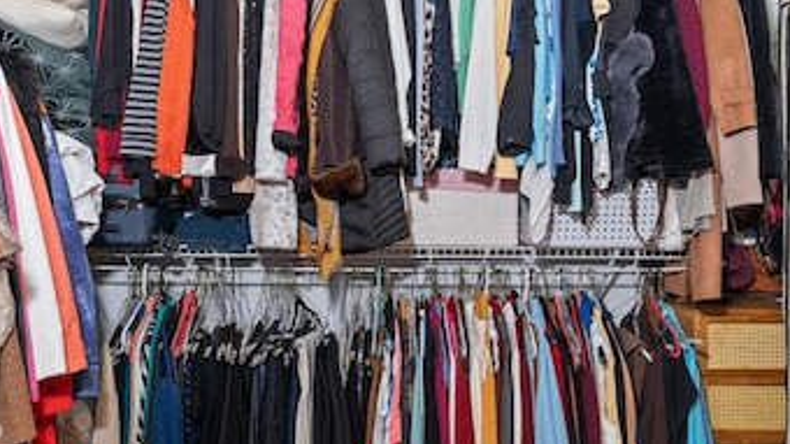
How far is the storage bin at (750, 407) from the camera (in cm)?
177.1
